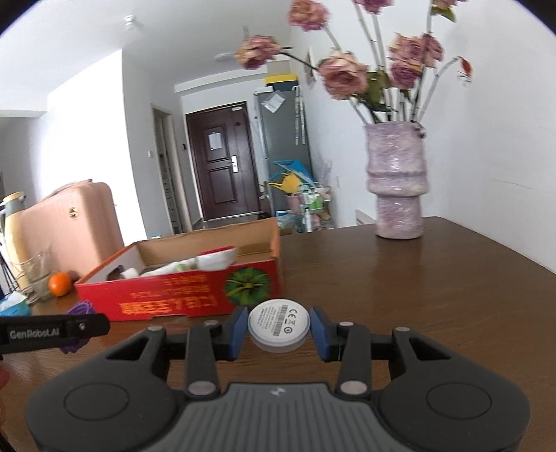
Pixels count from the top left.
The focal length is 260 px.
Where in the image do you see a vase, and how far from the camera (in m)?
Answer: column 398, row 181, 0.44m
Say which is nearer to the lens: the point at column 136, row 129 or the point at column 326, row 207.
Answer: The point at column 326, row 207, by the look of it.
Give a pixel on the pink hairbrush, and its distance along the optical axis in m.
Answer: I'd need a view that shows the pink hairbrush, and this one doesn't.
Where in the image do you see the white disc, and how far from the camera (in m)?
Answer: column 279, row 329, 0.13m
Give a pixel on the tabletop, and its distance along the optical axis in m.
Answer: column 434, row 296, 0.29m
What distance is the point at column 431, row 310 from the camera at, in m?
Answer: Maybe 0.26m.
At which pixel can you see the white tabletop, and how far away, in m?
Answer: No white tabletop in view, so I can't say.
